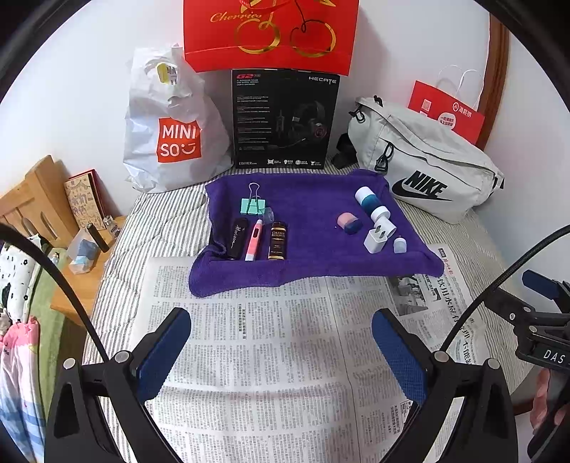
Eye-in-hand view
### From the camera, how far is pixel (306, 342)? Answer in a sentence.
The z-distance from the camera to pixel (306, 342) is 25 centimetres.

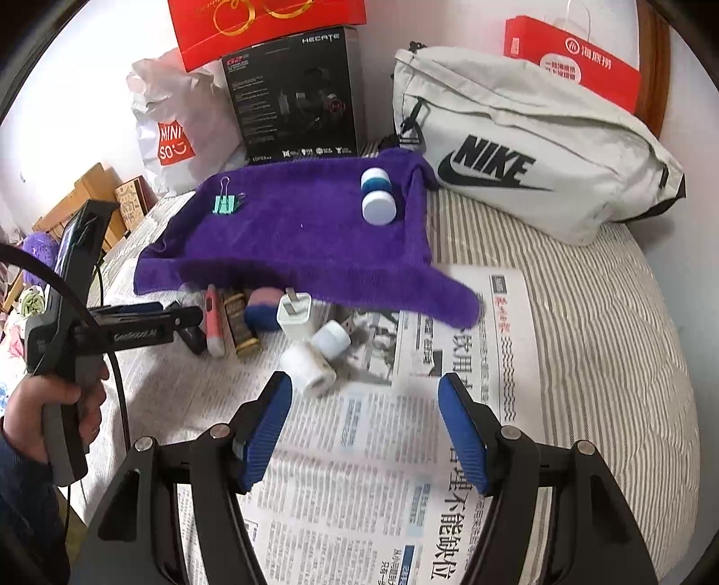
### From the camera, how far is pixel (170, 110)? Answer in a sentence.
The z-distance from the camera to pixel (170, 110) is 27 centimetres.

